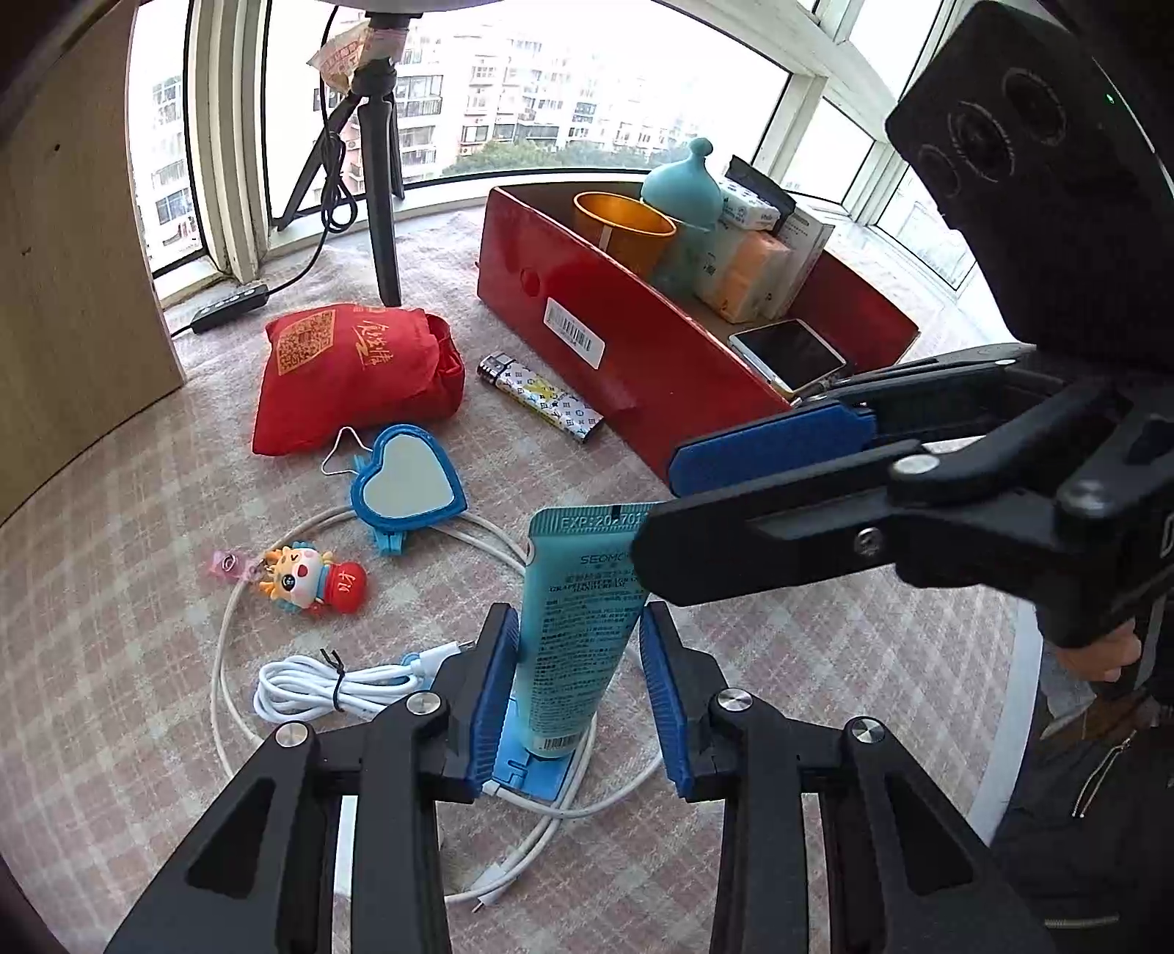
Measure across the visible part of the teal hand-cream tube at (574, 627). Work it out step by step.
Physical size: about 2.9 cm
Edge pixels: (520, 623), (630, 633)
Size in pixels = sqrt((630 - 520)^2 + (633 - 623)^2) = 110 px
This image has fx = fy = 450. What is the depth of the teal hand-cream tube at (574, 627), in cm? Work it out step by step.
Distance = focal length * physical size / size in pixels = 450 * 2.9 / 110 = 11.9 cm
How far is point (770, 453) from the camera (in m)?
0.11
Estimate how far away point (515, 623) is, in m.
0.12
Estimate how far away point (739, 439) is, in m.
0.11
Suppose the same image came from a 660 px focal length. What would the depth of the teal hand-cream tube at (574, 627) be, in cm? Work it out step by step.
Distance = focal length * physical size / size in pixels = 660 * 2.9 / 110 = 17.4 cm
